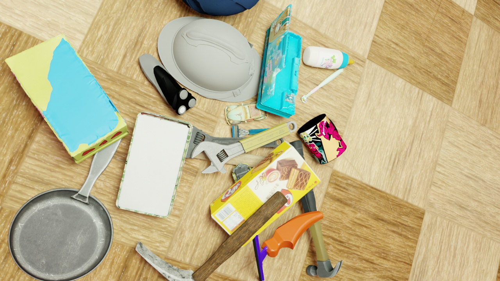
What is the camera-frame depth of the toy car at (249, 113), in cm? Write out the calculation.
Edges: (226, 120), (267, 112)
True span across the view: about 9.8 cm
Apparent span = sqrt((267 - 226)^2 + (120 - 112)^2) = 42 px
Focal length: about 360 px
Depth = focal length * true span / apparent span = 360 * 9.8 / 42 = 84.0 cm
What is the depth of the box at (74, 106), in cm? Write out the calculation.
Edges: (32, 47), (103, 148)
True span across the view: about 24.1 cm
Apparent span = sqrt((103 - 32)^2 + (148 - 47)^2) = 123 px
Depth = focal length * true span / apparent span = 360 * 24.1 / 123 = 70.5 cm
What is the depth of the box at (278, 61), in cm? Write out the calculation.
Edges: (289, 4), (276, 115)
True span across the view: about 25.7 cm
Apparent span = sqrt((289 - 276)^2 + (115 - 4)^2) = 112 px
Depth = focal length * true span / apparent span = 360 * 25.7 / 112 = 82.6 cm
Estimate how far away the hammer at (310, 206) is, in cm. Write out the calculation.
Edges: (299, 140), (316, 276)
True span across the view: about 33.0 cm
Apparent span = sqrt((316 - 299)^2 + (276 - 140)^2) = 137 px
Depth = focal length * true span / apparent span = 360 * 33.0 / 137 = 86.7 cm
